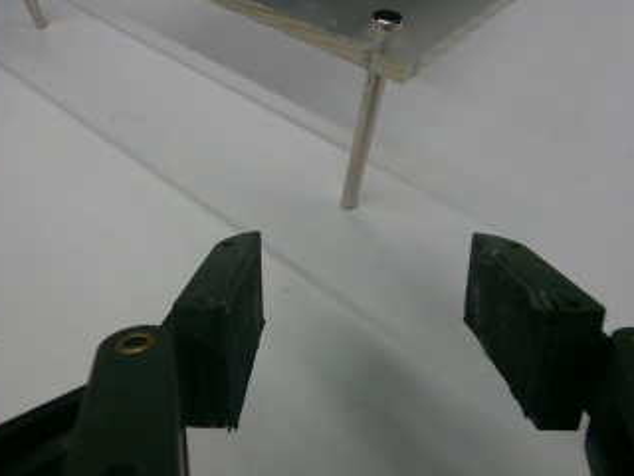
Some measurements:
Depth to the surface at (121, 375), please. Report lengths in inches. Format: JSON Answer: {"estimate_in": 2.4}
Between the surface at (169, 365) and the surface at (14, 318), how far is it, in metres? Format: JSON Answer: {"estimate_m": 0.118}
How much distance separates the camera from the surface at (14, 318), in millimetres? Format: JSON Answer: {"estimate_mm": 147}
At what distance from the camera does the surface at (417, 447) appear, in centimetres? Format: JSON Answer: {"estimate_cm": 12.0}
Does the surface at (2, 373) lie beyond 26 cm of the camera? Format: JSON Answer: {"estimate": false}
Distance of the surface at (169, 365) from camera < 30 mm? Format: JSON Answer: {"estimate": false}
